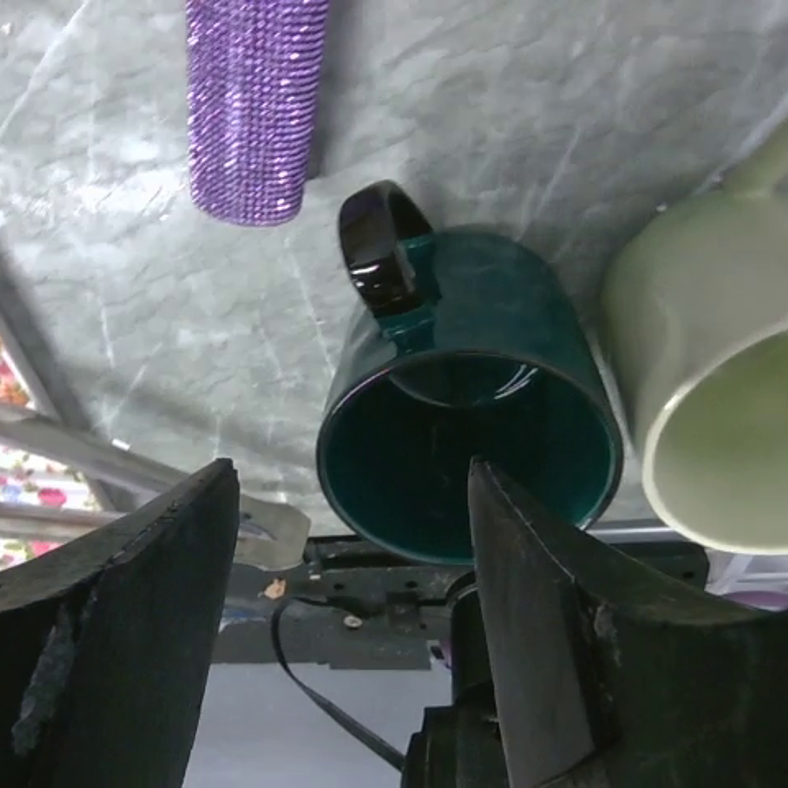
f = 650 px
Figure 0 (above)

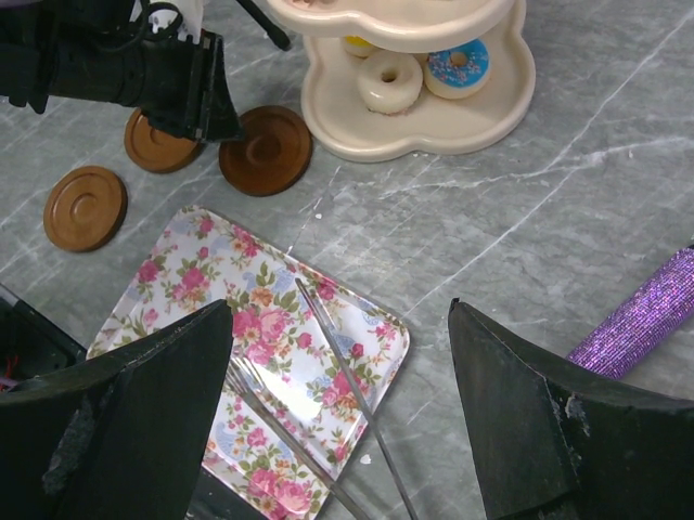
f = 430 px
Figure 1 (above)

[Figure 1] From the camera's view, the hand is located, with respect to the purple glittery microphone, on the left.
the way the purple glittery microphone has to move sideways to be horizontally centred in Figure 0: right.
